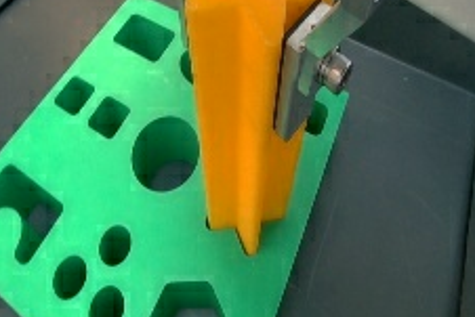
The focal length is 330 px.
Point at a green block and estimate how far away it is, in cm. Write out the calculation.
Position in the image: (74, 225)
Opposite edges: (9, 142), (286, 278)
Span in the image = sqrt((286 - 9)**2 + (278 - 142)**2) = 309 px
True span ~ 23.1 cm
Depth = focal length * true span / span in the image = 330 * 23.1 / 309 = 24.7 cm
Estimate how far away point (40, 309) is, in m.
0.209
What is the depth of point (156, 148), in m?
0.293
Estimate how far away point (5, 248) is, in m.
0.227
